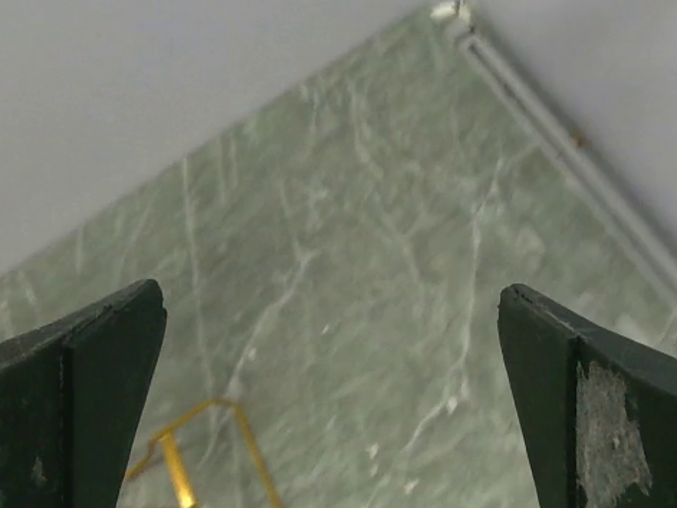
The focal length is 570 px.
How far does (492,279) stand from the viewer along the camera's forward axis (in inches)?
19.71

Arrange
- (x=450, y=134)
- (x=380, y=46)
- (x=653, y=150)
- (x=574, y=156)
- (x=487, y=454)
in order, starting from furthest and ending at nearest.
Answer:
(x=380, y=46), (x=450, y=134), (x=574, y=156), (x=487, y=454), (x=653, y=150)

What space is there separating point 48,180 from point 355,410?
15.71 inches

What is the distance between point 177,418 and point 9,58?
0.35 metres

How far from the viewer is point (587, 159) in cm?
51.6

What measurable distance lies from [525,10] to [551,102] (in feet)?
0.32

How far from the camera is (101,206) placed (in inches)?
26.35

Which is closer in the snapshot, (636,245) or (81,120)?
(636,245)

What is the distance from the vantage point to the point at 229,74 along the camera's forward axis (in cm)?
58.3

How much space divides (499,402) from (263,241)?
0.28 m

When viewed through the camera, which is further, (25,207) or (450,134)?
(25,207)

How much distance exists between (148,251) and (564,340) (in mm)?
586

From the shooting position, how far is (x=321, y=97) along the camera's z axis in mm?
622

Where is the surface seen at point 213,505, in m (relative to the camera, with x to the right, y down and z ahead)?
(-0.112, 0.224, 0.517)

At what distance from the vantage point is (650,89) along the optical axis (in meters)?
0.38

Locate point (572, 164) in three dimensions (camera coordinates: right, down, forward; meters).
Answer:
(0.217, -0.082, 0.513)

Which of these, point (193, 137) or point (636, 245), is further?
point (193, 137)

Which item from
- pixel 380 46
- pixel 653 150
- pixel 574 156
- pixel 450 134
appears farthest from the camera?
pixel 380 46

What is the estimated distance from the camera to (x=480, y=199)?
0.53m

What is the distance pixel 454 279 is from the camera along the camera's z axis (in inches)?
20.13

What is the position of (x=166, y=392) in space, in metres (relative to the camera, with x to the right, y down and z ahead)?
(-0.170, 0.136, 0.569)

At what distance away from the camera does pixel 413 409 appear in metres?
0.49

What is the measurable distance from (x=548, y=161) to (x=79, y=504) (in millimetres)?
495
